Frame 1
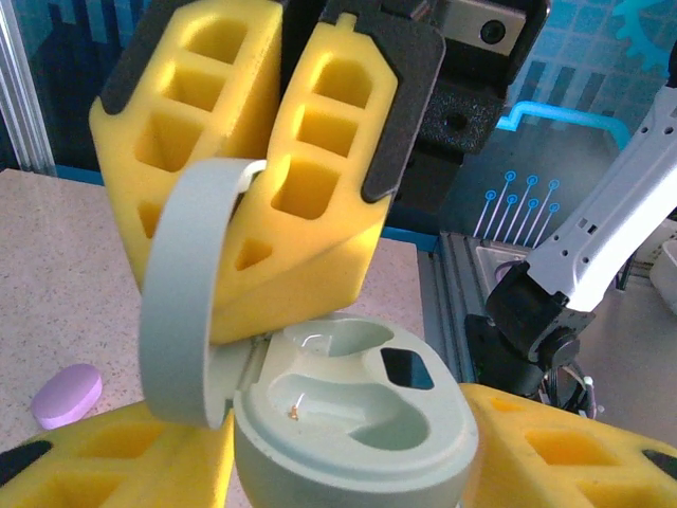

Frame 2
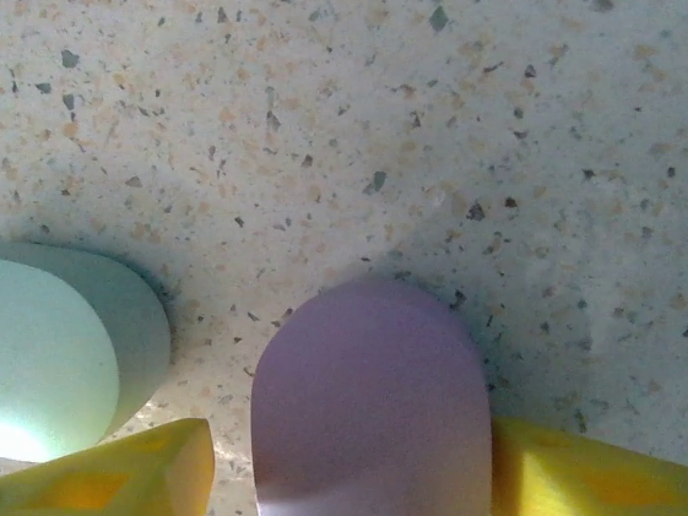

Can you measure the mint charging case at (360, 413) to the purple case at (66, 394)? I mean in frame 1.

39.2 centimeters

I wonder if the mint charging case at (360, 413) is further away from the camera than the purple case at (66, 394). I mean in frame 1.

no

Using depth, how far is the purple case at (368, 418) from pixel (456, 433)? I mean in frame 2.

1.4 centimeters

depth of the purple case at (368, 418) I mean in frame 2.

7.5 centimeters

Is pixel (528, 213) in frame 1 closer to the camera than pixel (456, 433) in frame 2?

no

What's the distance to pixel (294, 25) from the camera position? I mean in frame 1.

8.9 centimeters

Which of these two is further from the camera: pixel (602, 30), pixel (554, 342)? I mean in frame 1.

pixel (602, 30)

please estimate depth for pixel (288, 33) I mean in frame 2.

9.4 centimeters

